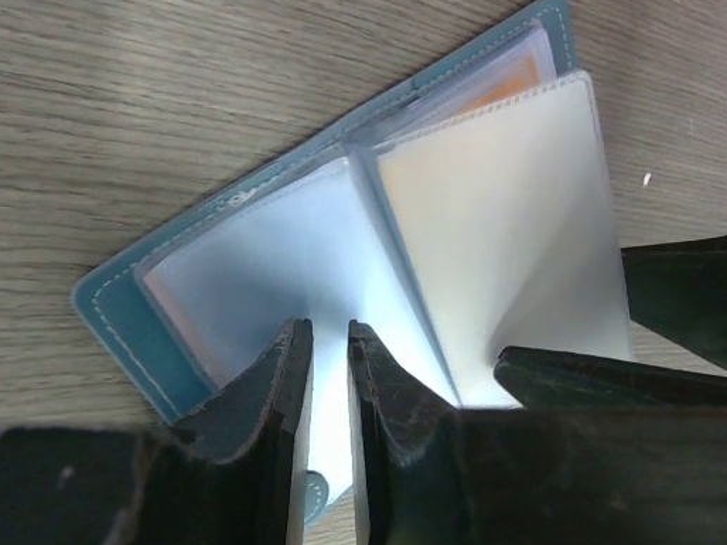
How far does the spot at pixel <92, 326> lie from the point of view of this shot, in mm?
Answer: Its depth is about 126 mm.
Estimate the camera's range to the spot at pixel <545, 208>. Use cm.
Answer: Close to 14.8 cm.
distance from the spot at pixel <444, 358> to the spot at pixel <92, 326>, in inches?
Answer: Estimated: 3.8 in.
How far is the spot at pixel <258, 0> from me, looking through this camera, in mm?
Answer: Approximately 125 mm.
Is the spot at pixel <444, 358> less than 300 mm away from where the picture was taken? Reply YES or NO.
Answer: YES
